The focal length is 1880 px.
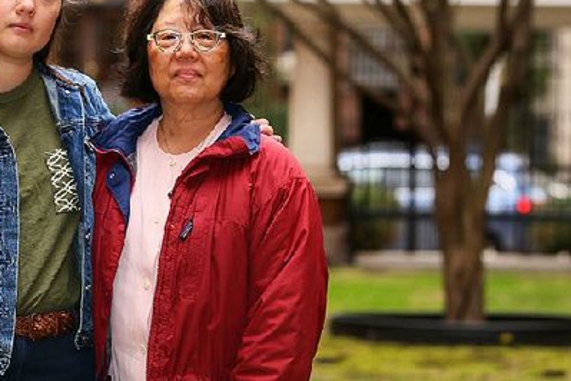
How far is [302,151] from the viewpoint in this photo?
996 inches

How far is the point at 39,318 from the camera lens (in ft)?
15.2

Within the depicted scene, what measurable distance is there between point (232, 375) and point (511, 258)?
21622 mm

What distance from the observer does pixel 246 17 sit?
5135 mm

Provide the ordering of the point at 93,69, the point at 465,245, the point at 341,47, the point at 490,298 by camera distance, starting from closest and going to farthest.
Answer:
1. the point at 465,245
2. the point at 490,298
3. the point at 341,47
4. the point at 93,69

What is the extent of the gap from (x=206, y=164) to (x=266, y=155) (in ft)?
0.52

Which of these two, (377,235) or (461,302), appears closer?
(461,302)

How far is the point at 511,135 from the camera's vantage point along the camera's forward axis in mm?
36976

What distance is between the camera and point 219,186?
459 cm

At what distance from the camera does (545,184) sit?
1085 inches

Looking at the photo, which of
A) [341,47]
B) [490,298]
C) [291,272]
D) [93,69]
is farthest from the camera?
[93,69]

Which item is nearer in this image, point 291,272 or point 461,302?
point 291,272

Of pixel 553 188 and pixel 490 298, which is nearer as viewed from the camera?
pixel 490 298

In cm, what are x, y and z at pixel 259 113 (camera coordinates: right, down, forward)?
(-42, -126, 3095)

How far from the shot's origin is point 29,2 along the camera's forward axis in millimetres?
4660

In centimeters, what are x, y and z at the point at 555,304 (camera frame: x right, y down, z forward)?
(279, 117, 1965)

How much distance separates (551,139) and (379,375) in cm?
2714

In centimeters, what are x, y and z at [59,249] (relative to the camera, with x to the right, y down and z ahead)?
(-57, 15, 470)

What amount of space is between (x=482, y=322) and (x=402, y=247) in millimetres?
11693

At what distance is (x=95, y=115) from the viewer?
4.97 meters

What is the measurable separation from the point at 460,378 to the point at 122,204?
8.64 meters

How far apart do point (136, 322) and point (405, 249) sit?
22.4m

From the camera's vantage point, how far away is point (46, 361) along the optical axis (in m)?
4.63
